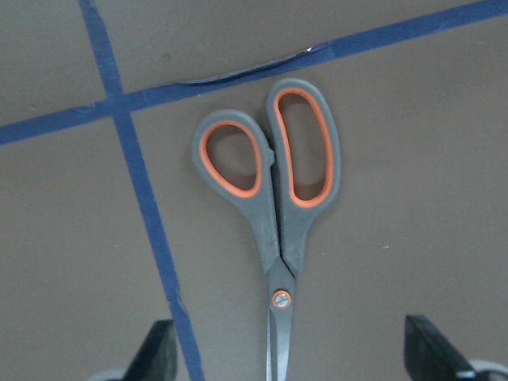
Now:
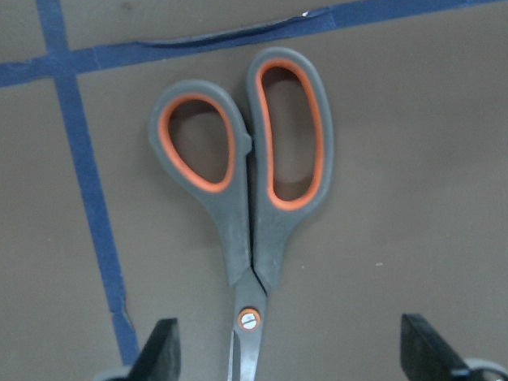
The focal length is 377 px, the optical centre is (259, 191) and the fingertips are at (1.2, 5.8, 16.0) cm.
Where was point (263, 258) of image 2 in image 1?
[290, 248]
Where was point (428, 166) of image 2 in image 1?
[420, 163]
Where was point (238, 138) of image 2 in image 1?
[263, 153]
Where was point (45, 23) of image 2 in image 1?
[103, 74]
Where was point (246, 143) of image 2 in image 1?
[269, 156]
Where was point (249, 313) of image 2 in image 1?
[281, 294]
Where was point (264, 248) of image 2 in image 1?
[289, 240]
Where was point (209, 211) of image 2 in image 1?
[244, 213]
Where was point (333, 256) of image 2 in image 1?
[347, 242]
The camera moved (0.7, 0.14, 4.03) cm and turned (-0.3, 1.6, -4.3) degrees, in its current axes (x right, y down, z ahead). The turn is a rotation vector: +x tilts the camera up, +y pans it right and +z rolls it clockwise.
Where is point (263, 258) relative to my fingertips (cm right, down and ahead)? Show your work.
In image 1: (290, 248)
Lens distortion: small
With the camera's turn undone = (290, 248) rotated by (0.3, -1.6, 4.3) degrees = (275, 248)
Shift in x = 275 − 263 = 12 px
Pixels from centre = 275 − 259 = 16 px
Depth = (focal length × move right − pixels from centre × move ahead) / shift = (377 × 0.7 − 16 × 4.03) / 12 = (263.9 − 64.48) / 12 = 199.42 / 12 = 16.6 cm
Right of the camera = (x − centre x) × depth / focal length = (263 − 259) × 16.6 / 377 = 0.2 cm
Down from the camera = (y − centre y) × depth / focal length = (258 − 191) × 16.6 / 377 = 3.0 cm
From the fingertips = (right, down, depth) − fingertips = (0.2, 3.0, 16.6) − (1.2, 5.8, 16.0) = (-1.0, -2.8, 0.6) cm
Between the fingers? no
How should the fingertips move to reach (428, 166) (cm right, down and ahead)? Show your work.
In image 1: (420, 163)
Lens distortion: small
With the camera's turn undone = (420, 163) rotated by (0.3, -1.6, 4.3) degrees = (409, 173)
Shift in x = 409 − 428 = -19 px
Pixels from centre = 409 − 259 = 150 px
Depth = (focal length × move right − pixels from centre × move ahead) / shift = (377 × 0.7 − 150 × 4.03) / (-19) = (263.9 − 604.5) / (-19) = -340.6 / (-19) = 17.9 cm
Right of the camera = (x − centre x) × depth / focal length = (428 − 259) × 17.9 / 377 = 8.0 cm
Down from the camera = (y − centre y) × depth / focal length = (166 − 191) × 17.9 / 377 = -1.2 cm
From the fingertips = (right, down, depth) − fingertips = (8.0, -1.2, 17.9) − (1.2, 5.8, 16.0) = (6.8, -7.0, 1.9) cm
Between the fingers? no
